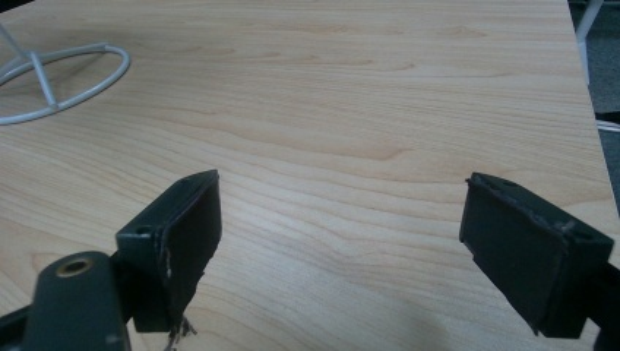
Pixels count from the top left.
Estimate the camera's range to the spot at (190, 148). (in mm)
203 mm.
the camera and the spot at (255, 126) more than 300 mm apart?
No.
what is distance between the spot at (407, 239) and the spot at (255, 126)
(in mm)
123 mm.
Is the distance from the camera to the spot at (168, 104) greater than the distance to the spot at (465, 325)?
Yes.
